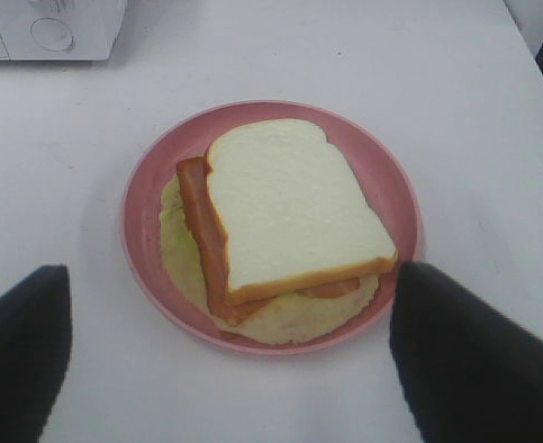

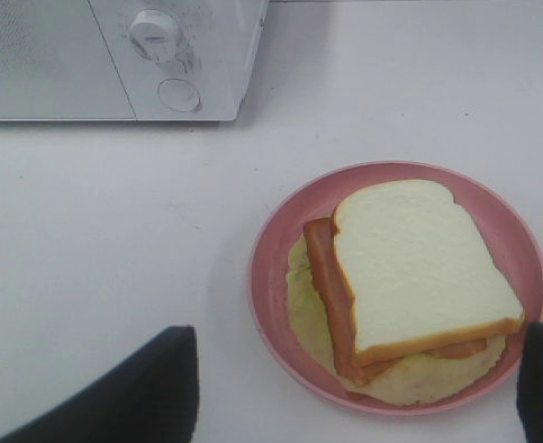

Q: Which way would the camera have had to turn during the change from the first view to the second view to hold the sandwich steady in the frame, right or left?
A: right
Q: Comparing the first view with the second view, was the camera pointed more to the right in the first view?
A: yes
